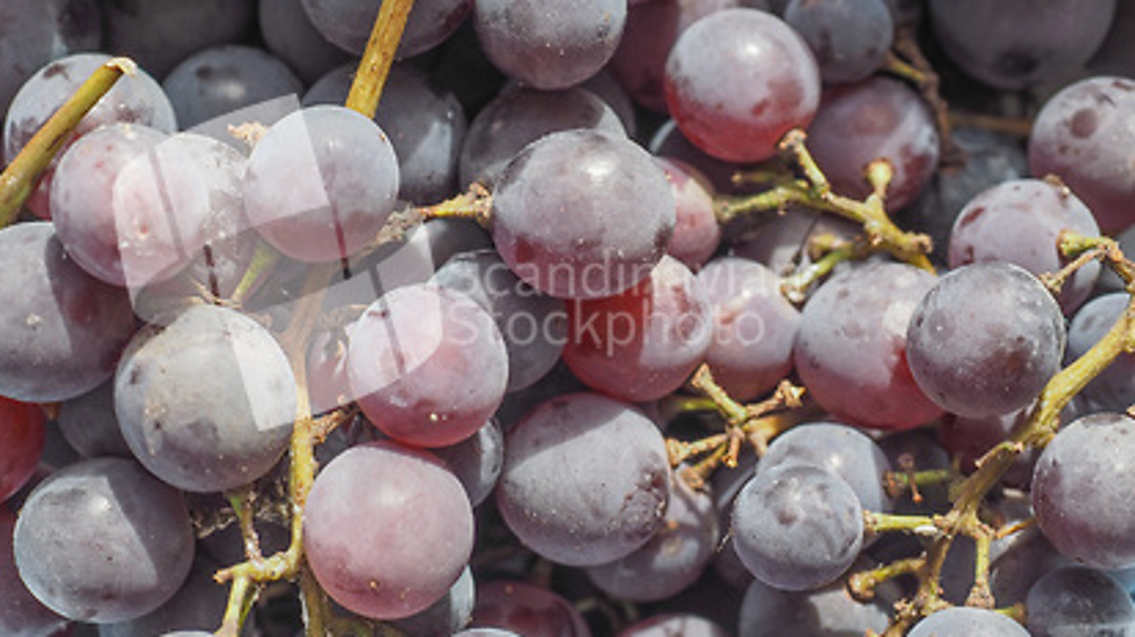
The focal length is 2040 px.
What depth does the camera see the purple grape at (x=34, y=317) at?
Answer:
19.6 centimeters
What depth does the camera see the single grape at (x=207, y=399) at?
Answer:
19.1 centimeters
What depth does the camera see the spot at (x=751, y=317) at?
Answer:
22.4 centimeters
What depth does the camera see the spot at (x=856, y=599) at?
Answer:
21.4 centimeters
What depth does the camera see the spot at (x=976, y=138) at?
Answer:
24.5 centimeters
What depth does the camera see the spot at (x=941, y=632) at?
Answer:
19.9 centimeters
